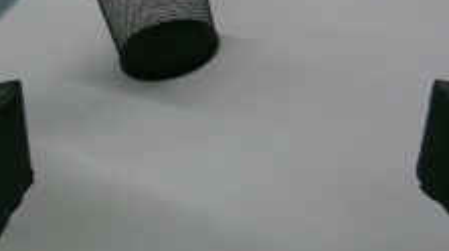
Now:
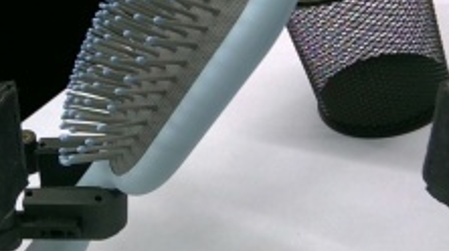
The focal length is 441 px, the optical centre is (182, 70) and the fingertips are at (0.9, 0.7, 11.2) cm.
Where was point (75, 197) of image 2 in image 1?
out of view
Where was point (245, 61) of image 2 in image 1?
out of view
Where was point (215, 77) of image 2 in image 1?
out of view
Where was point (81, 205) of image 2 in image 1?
out of view
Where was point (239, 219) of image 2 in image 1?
[39, 141]
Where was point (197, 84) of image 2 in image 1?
out of view
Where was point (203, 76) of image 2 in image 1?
out of view
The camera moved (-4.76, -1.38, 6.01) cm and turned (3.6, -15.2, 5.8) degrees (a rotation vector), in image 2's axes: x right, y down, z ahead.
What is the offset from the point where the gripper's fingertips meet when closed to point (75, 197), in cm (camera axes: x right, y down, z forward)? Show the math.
Match in image 1: out of view, so can't triangulate
Estimated depth ≈ 17.0 cm
Right of the camera = (x - centre x) · depth / focal length = (75 - 182) · 17.0 / 441 = -4.1 cm
Down from the camera = (y - centre y) · depth / focal length = (197 - 70) · 17.0 / 441 = 4.9 cm
From the fingertips = (right, down, depth) - fingertips = (-4.1, 4.9, 17.0) - (0.9, 0.7, 11.2) = (-5.0, 4.2, 5.8) cm
Between the fingers? no
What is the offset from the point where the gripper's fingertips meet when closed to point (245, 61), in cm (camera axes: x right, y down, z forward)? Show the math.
Match in image 1: out of view, so can't triangulate
Estimated depth ≈ 12.2 cm
Right of the camera = (x - centre x) · depth / focal length = (245 - 182) · 12.2 / 441 = 1.7 cm
Down from the camera = (y - centre y) · depth / focal length = (61 - 70) · 12.2 / 441 = -0.2 cm
From the fingertips = (right, down, depth) - fingertips = (1.7, -0.2, 12.2) - (0.9, 0.7, 11.2) = (0.8, -0.9, 1.0) cm
Between the fingers? maybe
